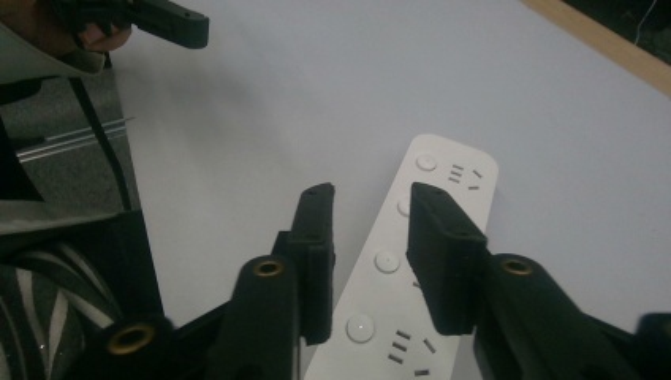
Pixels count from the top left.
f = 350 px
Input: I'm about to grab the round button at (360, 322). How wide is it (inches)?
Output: 0.6 in
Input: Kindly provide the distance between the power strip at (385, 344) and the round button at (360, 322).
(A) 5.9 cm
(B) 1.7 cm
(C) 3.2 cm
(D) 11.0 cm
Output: (B)
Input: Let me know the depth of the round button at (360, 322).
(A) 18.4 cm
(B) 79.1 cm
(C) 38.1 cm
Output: (A)
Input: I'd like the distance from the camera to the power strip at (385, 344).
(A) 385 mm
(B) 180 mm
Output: (B)
